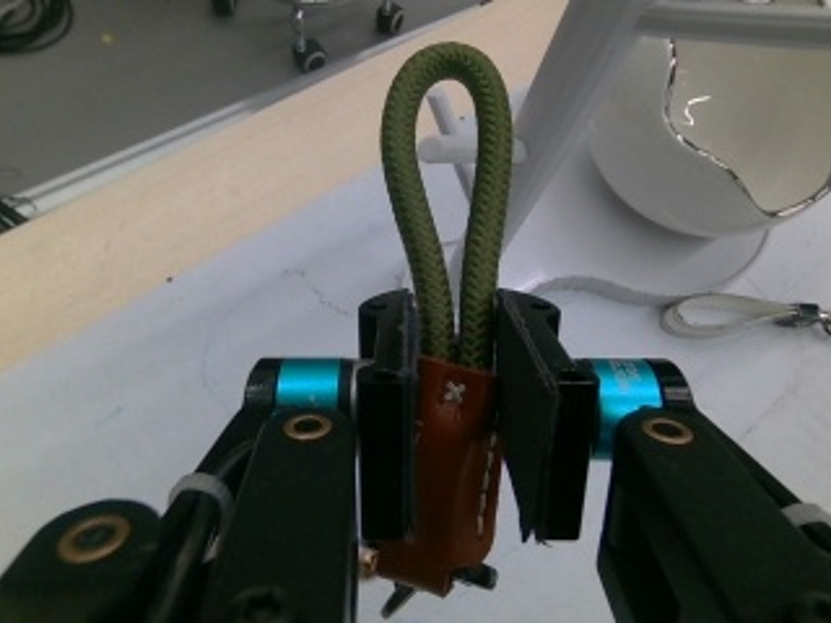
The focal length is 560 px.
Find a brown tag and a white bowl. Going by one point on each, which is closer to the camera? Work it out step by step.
Brown tag: at (458, 458), depth ~ 9.3 cm
White bowl: at (725, 123), depth ~ 32.8 cm
Comparison: 9.3 < 32.8
Closer: brown tag
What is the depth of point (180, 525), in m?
0.062
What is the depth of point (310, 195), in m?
0.338
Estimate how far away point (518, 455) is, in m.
0.087
